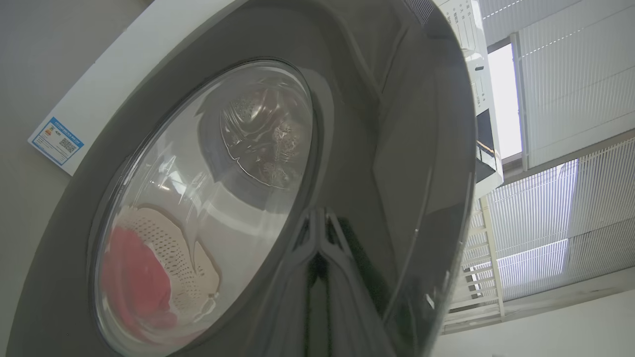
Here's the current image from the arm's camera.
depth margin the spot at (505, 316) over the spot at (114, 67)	1.69 m
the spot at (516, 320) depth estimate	2.03 m
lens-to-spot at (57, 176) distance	0.49 m
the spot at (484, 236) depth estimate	1.63 m
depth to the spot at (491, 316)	2.13 m
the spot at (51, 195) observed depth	0.47 m
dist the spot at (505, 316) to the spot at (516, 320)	0.10 m
